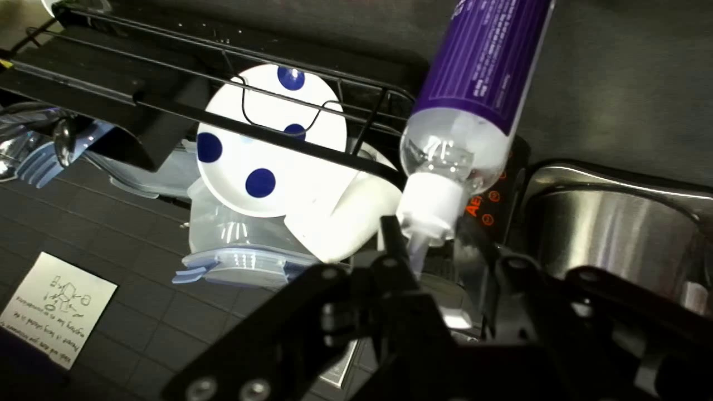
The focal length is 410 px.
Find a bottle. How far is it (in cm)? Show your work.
Location: (459, 134)
Edges: (411, 115), (510, 145)
Apparent size = √((510 - 411)² + (145 - 115)²) = 103 px
Real size ≈ 4.5 cm
Distance from the camera = focal length · real size / apparent size = 410 · 4.5 / 103 = 17.9 cm
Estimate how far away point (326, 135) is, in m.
0.361
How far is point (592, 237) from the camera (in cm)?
36.8
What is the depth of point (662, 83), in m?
0.279
